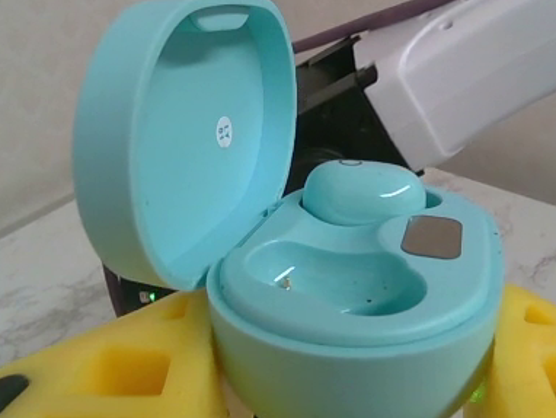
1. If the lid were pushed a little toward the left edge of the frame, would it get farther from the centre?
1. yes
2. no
1.
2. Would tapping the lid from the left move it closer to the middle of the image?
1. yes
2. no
1.
